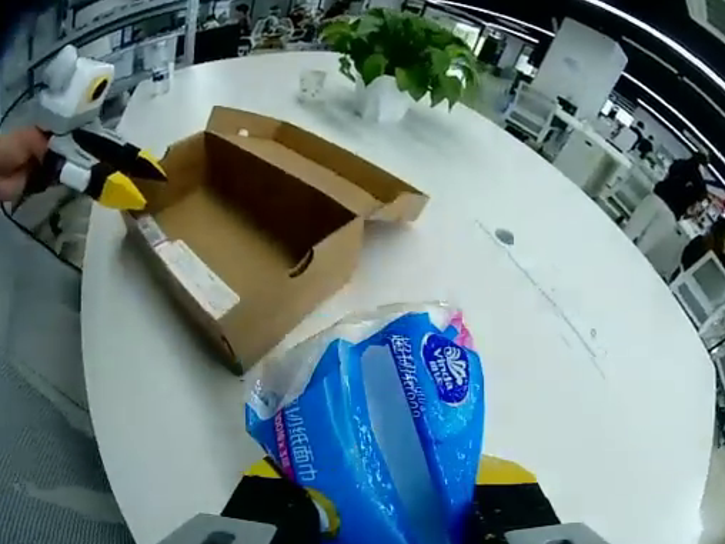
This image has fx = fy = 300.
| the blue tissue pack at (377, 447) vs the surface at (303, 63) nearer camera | the blue tissue pack at (377, 447) |
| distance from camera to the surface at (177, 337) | 25 cm |
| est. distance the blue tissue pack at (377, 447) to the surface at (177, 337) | 26 cm |
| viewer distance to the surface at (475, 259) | 40 cm |
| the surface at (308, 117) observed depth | 63 cm |
